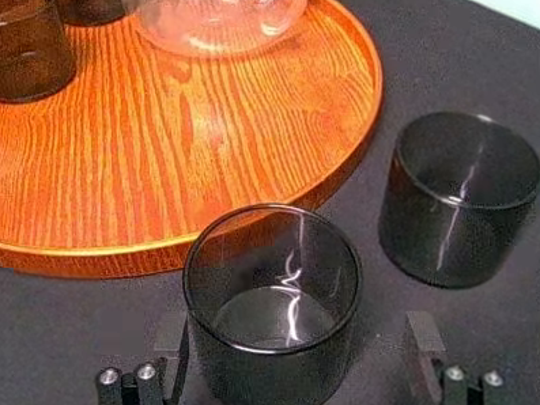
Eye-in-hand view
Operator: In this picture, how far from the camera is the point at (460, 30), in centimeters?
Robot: 42
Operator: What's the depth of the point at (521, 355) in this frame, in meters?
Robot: 0.23
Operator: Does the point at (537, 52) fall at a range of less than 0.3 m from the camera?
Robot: No
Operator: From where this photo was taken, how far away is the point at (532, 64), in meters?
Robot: 0.39
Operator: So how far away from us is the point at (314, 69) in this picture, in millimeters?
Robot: 378
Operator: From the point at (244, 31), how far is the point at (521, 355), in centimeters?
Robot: 26
